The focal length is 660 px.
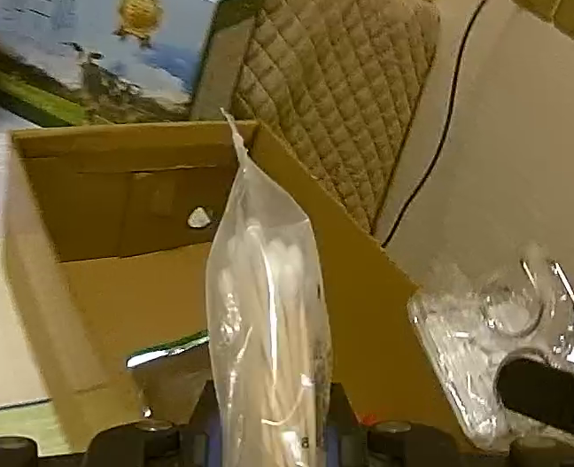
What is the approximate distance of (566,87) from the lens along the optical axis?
81.7cm

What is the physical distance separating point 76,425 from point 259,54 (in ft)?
1.890

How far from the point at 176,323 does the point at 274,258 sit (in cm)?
38.7

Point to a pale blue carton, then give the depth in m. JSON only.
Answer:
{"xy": [110, 19], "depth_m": 0.586}

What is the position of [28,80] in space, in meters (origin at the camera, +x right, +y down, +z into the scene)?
(-0.273, -0.163, 0.651)

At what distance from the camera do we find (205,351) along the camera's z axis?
45.1 centimetres

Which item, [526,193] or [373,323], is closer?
[373,323]

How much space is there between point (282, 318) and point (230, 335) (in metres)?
0.011

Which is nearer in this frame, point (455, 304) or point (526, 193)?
point (455, 304)

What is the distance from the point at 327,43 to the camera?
0.872 m

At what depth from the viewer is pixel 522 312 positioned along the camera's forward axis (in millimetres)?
240

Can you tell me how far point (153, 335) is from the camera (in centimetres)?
50.0

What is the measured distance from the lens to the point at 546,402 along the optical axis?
197 mm

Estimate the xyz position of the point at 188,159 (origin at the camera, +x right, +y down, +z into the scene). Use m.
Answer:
(-0.079, -0.059, 0.522)

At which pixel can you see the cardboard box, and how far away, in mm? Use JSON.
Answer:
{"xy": [110, 285], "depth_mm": 525}

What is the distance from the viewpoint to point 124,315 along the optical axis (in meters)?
0.506

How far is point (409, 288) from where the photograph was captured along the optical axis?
1.389ft

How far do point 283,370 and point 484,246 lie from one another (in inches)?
34.63
